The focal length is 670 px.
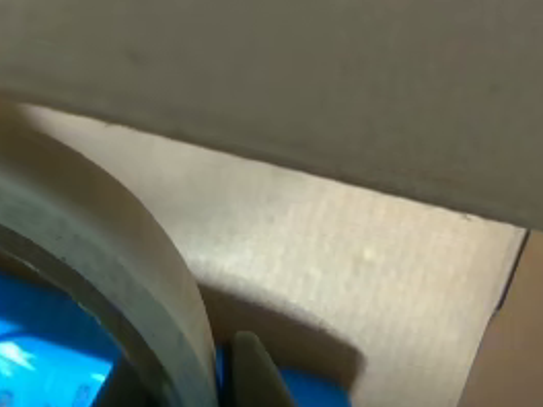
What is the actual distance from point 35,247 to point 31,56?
20 mm

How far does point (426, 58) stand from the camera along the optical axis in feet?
0.251

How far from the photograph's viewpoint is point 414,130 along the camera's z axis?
7.3cm

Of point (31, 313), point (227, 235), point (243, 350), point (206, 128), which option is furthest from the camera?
point (227, 235)

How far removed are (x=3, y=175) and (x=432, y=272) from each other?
13.2cm

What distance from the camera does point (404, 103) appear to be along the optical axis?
7.4cm

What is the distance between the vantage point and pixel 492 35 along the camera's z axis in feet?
0.262

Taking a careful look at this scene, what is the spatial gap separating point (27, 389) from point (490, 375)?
116mm

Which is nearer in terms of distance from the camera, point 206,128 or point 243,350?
point 206,128

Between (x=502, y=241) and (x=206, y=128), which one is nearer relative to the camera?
(x=206, y=128)

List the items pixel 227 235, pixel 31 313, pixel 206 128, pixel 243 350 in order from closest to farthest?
pixel 206 128 < pixel 243 350 < pixel 31 313 < pixel 227 235

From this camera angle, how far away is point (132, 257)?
0.260ft

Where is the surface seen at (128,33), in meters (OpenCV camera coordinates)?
(-0.015, -0.018, 0.070)

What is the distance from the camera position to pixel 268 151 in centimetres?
6.8

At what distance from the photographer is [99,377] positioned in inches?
5.97

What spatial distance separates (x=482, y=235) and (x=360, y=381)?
0.167ft

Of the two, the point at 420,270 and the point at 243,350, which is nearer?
the point at 243,350

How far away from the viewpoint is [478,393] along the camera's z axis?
0.188m

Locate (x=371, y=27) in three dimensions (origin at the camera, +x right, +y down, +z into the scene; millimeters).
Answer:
(11, -20, 77)

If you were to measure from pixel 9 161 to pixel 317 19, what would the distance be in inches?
1.57

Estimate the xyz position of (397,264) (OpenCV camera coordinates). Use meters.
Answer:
(0.032, 0.015, 0.179)

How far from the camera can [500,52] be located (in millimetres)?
79

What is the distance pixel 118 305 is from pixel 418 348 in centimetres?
12.9
